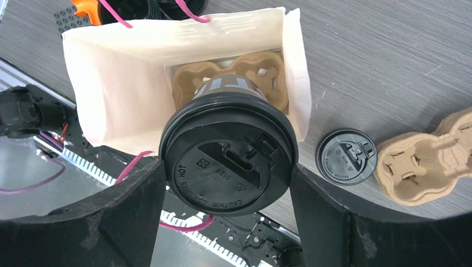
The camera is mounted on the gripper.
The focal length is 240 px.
**What depth does the camera see the black coffee cup at pixel column 228, row 149 at?
(A) 7.0 centimeters
(B) 13.4 centimeters
(C) 25.6 centimeters**
B

**How wide must the gripper open to fit around the black coffee cup at pixel column 228, row 149?
(A) 8.1 centimeters
(B) 17.3 centimeters
(C) 3.8 centimeters
(D) 37.3 centimeters**
A

